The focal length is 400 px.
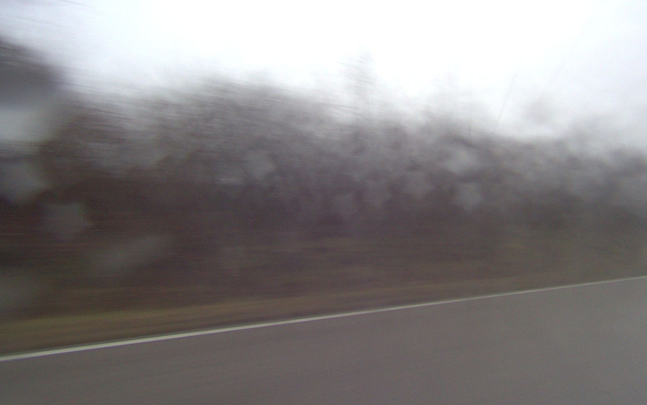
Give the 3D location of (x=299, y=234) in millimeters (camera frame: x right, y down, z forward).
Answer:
(-617, 798, 10383)

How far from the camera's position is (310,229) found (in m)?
10.7

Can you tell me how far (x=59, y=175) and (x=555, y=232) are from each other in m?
16.4

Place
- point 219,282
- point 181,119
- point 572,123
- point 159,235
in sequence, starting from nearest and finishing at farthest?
point 219,282
point 159,235
point 181,119
point 572,123

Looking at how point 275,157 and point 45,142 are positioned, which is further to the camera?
point 275,157

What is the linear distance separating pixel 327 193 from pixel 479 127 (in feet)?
23.4

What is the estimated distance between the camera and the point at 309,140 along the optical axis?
11.5m

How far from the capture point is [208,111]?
33.6ft

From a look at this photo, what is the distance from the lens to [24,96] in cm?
901

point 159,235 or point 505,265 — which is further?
point 505,265

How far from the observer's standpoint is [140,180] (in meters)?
9.38

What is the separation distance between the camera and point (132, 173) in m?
9.64

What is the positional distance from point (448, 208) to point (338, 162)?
14.1 ft

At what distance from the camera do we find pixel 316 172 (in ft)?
37.2

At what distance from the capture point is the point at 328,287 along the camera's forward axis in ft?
28.8

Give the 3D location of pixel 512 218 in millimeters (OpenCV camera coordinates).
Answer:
(7351, 604, 15068)

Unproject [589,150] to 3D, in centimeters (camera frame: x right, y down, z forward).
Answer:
(1291, -243, 1864)

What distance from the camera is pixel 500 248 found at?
13.0m

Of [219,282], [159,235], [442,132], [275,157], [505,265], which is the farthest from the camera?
[442,132]

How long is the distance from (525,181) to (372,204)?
8595mm

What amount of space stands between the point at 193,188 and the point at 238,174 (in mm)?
1190

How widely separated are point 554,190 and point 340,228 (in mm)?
11168

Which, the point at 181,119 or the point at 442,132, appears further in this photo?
the point at 442,132
